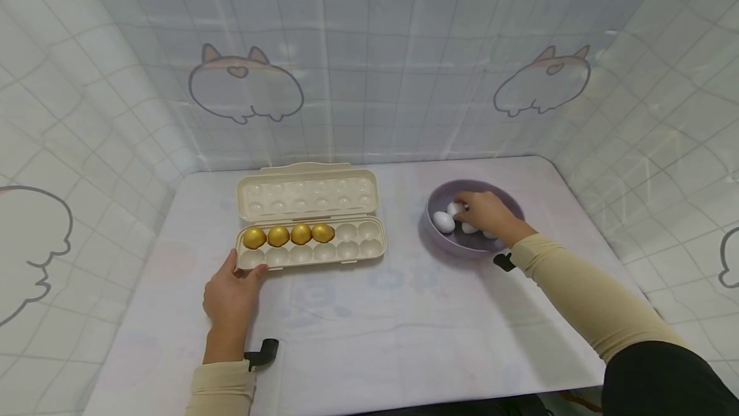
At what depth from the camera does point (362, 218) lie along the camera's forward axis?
626mm

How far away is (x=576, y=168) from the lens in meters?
0.71

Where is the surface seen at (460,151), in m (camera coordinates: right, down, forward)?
(0.249, -0.171, 0.787)

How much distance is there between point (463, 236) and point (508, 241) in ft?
0.43

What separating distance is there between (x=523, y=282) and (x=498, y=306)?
0.263 ft

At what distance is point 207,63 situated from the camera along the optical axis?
20.48 inches

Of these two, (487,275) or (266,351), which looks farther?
(487,275)

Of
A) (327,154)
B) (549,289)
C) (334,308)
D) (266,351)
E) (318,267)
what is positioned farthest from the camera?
(327,154)

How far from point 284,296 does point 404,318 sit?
0.772 ft

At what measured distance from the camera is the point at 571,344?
19.94 inches

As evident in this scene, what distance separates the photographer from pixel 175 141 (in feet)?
2.24

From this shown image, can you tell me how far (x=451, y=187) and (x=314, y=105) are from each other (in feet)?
1.16

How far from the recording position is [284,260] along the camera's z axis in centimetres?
59.0

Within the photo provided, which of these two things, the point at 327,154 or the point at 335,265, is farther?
the point at 327,154

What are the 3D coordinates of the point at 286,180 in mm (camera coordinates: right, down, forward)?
(-184, -68, 646)

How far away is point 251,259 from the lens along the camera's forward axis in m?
0.59

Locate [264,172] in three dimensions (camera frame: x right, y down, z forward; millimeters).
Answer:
(-227, -86, 631)

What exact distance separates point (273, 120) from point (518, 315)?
665mm

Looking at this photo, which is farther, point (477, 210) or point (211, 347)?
point (477, 210)

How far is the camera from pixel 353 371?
482mm

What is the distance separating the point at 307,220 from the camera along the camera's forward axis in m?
0.63

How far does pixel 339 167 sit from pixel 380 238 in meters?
0.20

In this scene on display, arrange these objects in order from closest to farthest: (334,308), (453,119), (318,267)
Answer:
(334,308), (318,267), (453,119)
